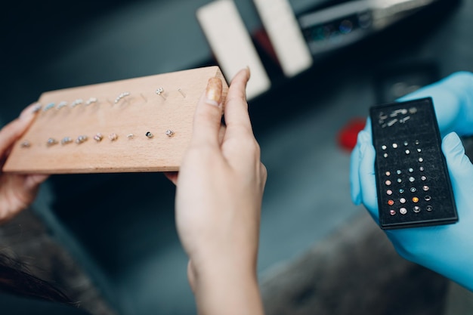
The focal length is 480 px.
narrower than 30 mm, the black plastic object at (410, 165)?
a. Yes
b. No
b.
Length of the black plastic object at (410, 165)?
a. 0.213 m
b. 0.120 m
b.
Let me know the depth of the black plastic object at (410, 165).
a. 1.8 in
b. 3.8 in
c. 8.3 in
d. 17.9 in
d.
